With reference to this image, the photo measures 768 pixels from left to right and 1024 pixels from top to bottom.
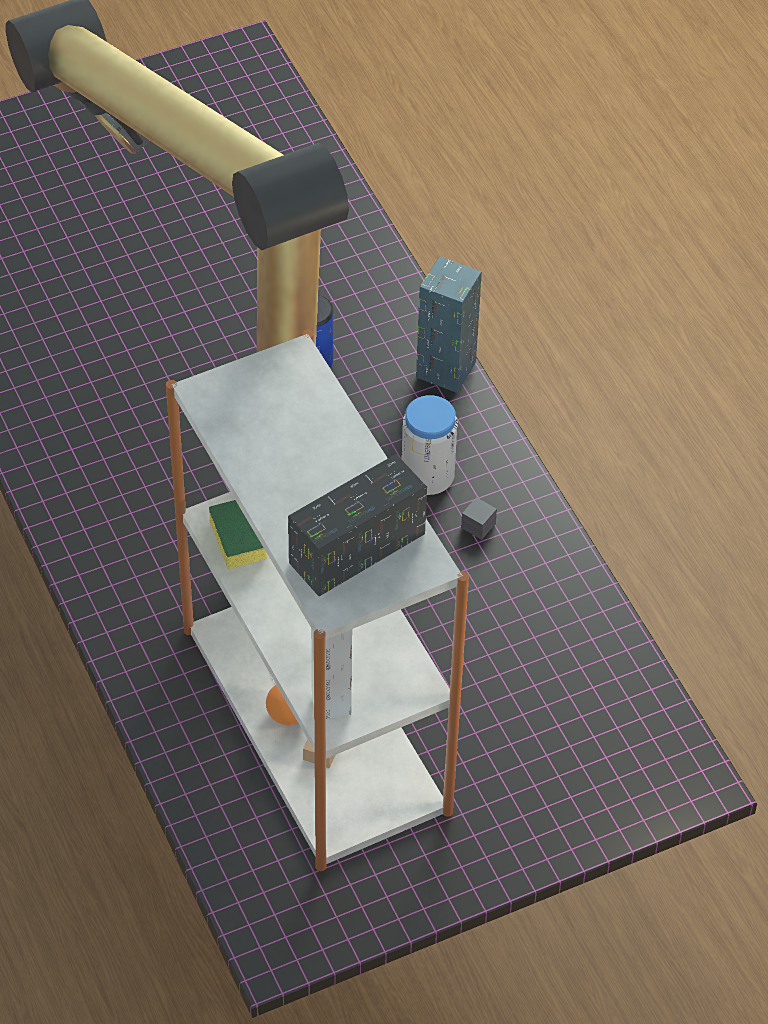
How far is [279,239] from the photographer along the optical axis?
347.2 cm

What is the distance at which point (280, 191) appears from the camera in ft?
11.30

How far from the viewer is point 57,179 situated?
4.54 metres

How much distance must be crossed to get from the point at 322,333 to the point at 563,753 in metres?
0.77

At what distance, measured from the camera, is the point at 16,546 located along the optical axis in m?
4.88

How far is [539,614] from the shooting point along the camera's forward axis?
4.03 meters

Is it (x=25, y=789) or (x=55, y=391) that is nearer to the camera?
(x=55, y=391)

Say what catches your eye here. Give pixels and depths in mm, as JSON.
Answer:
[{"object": "box", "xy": [448, 324], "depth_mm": 4161}, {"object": "jar", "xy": [430, 441], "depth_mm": 4052}]

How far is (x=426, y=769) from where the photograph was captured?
384.5cm

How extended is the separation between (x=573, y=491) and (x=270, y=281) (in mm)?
1489

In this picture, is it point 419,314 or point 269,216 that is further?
point 419,314

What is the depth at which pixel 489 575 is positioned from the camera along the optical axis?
4068mm

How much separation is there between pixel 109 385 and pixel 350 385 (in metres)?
0.37

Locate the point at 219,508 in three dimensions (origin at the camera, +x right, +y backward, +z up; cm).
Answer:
(-22.1, -373.4, 0.5)

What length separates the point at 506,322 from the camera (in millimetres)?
5213

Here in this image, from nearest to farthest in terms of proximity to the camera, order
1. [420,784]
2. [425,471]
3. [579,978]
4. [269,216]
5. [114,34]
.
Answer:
1. [269,216]
2. [420,784]
3. [425,471]
4. [579,978]
5. [114,34]

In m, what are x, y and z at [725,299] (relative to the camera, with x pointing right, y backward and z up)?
(0.646, -5.256, 0.402)

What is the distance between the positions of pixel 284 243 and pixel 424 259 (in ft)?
5.93
